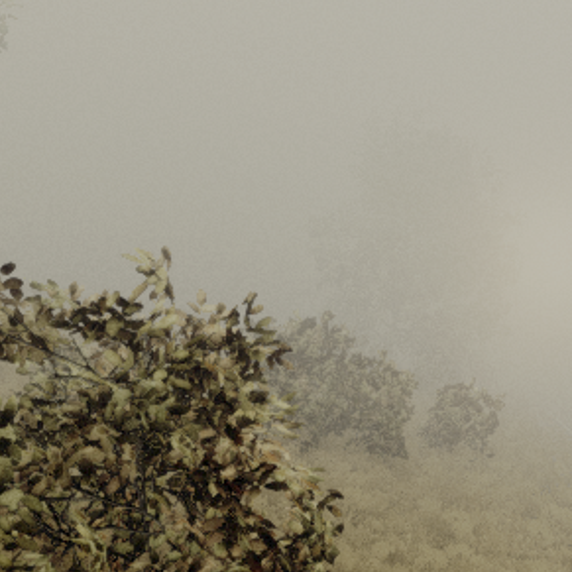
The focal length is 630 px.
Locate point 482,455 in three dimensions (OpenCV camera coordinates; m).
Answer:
(6.18, 5.32, 19.05)

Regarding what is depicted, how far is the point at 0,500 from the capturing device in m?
3.90

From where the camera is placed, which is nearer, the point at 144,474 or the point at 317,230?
the point at 144,474

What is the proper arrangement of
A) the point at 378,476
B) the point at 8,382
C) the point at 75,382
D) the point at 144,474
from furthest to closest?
the point at 8,382, the point at 378,476, the point at 75,382, the point at 144,474

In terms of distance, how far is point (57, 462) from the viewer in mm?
4009

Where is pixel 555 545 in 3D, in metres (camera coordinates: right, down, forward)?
(5.45, 5.24, 12.06)

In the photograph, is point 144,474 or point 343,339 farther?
point 343,339

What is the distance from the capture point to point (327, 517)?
10218 mm

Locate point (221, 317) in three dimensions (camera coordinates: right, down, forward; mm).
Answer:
(-543, 287, 5397)

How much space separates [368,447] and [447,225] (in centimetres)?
3313

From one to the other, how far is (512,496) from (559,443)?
16.5 meters

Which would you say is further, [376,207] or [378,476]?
[376,207]

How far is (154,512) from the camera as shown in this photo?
477 centimetres

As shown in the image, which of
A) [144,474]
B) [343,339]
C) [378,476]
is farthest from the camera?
[343,339]

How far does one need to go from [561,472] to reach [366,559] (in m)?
13.1
